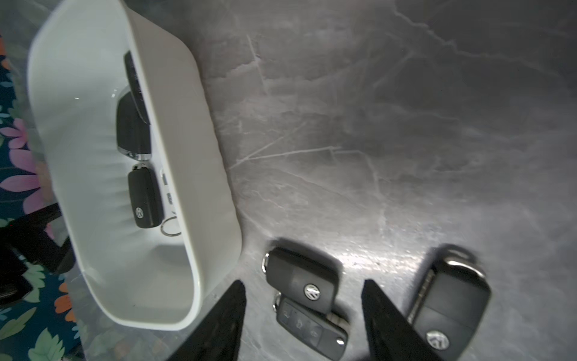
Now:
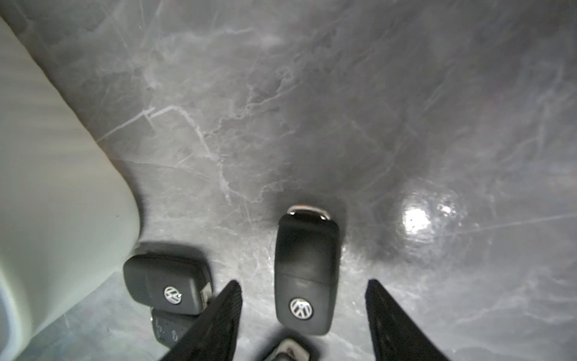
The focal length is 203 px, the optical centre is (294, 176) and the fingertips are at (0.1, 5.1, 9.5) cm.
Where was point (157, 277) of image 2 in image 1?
[303, 274]
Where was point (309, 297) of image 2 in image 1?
[450, 334]
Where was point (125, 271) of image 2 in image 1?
[270, 258]
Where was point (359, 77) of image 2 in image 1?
[544, 180]
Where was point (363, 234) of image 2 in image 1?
[503, 296]
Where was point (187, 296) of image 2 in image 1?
[325, 297]
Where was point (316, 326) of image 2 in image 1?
[447, 357]
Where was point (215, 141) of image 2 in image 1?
[387, 186]
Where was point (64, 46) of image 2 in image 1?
[279, 83]
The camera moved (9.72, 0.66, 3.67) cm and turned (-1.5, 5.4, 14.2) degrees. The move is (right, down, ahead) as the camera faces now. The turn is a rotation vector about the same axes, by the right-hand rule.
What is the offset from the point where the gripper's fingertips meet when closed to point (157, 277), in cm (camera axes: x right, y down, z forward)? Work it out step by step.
In image 1: (303, 274)
Lens distortion: small
Without the rotation = (303, 274) rotated by (1.5, -5.4, -14.2) degrees = (307, 264)
Disparity in x = 307 - 157 = 150 px
Pixels from centre = 307 - 294 = 13 px
Depth = (focal length × move right - pixels from centre × move ahead) / disparity = (203 × 9.72 - 13 × 3.67) / 150 = (1973.16 - 47.71) / 150 = 1925.45 / 150 = 12.8 cm
Right of the camera ≈ -8.7 cm
Down from the camera ≈ 6.0 cm
From the fingertips = (right, down, depth) - fingertips = (-8.7, 6.0, 12.8) - (0.1, 5.1, 9.5) = (-8.8, 0.9, 3.3) cm
Would the fingertips close on that exact spot? no
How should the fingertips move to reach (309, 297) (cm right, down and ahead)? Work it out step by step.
In image 1: (450, 334)
Lens distortion: small
Without the rotation = (450, 334) rotated by (1.5, -5.4, -14.2) degrees = (449, 278)
Disparity in x = 449 - 309 = 140 px
Pixels from centre = 449 - 294 = 155 px
Depth = (focal length × move right - pixels from centre × move ahead) / disparity = (203 × 9.72 - 155 × 3.67) / 140 = (1973.16 - 568.85) / 140 = 1404.31 / 140 = 10.0 cm
Right of the camera ≈ 0.7 cm
Down from the camera ≈ 5.6 cm
From the fingertips = (right, down, depth) - fingertips = (0.7, 5.6, 10.0) - (0.1, 5.1, 9.5) = (0.6, 0.5, 0.5) cm
Would the fingertips close on that exact spot? yes
